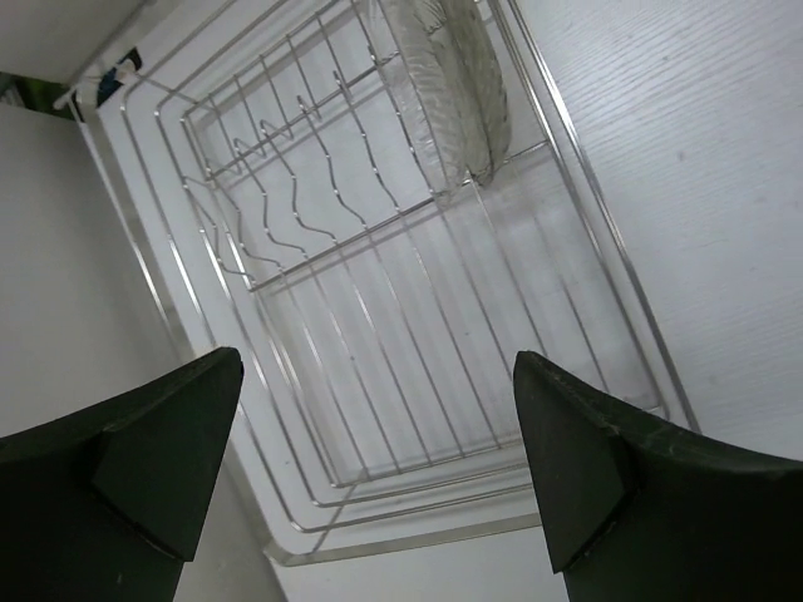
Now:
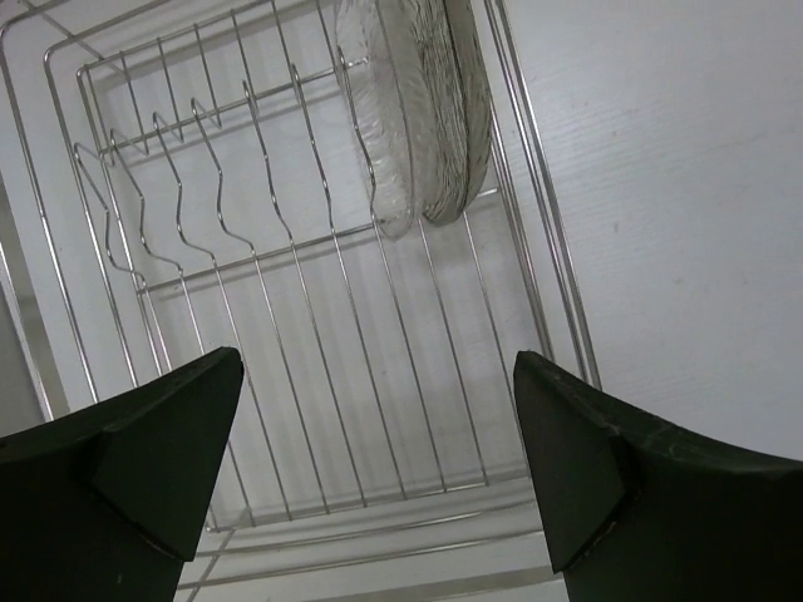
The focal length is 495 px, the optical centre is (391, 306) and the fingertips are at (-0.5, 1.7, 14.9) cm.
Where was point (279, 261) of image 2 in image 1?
[360, 246]
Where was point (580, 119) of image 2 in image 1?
[625, 53]
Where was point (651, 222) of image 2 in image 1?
[720, 143]
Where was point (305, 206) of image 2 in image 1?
[372, 193]
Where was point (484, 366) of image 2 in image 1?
[560, 316]
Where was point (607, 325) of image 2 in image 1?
[686, 258]
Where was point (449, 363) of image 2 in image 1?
[524, 318]
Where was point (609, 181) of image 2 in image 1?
[667, 109]
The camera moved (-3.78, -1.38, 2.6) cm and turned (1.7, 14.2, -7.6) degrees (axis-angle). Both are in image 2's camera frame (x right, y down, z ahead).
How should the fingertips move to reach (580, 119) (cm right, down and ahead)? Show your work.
Match in image 1: (625, 53)
Lens distortion: small
With the camera's turn undone = (625, 53) rotated by (-1.7, -14.2, 7.6) degrees = (513, 114)
Parallax in x = 513 - 580 = -67 px
Pixels from centre = 513 - 391 = 122 px
Depth = (focal length × move right - pixels from centre × move ahead) / parallax = (495 × (-3.78) - 122 × 2.6) / (-67) = (-1871.1 - 317.2) / (-67) = -2188.3 / (-67) = 32.7 cm
Right of the camera = (x - centre x) × depth / focal length = (580 - 391) × 32.7 / 495 = 12.5 cm
Down from the camera = (y - centre y) × depth / focal length = (119 - 306) × 32.7 / 495 = -12.4 cm
From the fingertips = (right, down, depth) - fingertips = (12.5, -12.4, 32.7) - (-0.5, 1.7, 14.9) = (13.0, -14.1, 17.8) cm
Would the fingertips close on that exact spot? no
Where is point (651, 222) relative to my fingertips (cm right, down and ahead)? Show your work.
Match in image 1: (720, 143)
Lens distortion: small
With the camera's turn undone = (720, 143) rotated by (-1.7, -14.2, 7.6) degrees = (579, 209)
Parallax in x = 579 - 651 = -72 px
Pixels from centre = 579 - 391 = 188 px
Depth = (focal length × move right - pixels from centre × move ahead) / parallax = (495 × (-3.78) - 188 × 2.6) / (-72) = (-1871.1 - 488.8) / (-72) = -2359.9 / (-72) = 32.8 cm
Right of the camera ≈ 17.4 cm
Down from the camera ≈ -5.6 cm
From the fingertips = (right, down, depth) - fingertips = (17.4, -5.6, 32.8) - (-0.5, 1.7, 14.9) = (17.9, -7.3, 17.9) cm
Would the fingertips close on that exact spot? no
